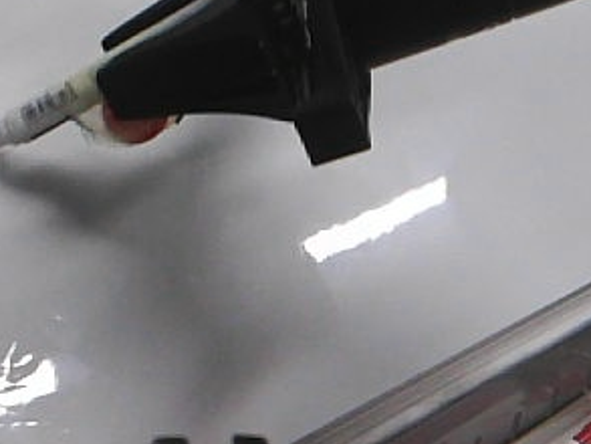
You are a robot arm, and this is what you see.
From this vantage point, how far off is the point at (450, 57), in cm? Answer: 53.2cm.
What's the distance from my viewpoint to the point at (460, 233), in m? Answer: 0.508m.
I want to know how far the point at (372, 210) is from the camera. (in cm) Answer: 47.6cm.
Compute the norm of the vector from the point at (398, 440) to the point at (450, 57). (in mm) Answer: 203mm.
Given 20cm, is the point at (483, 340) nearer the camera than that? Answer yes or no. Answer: No.
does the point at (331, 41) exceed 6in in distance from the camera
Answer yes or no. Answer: Yes.
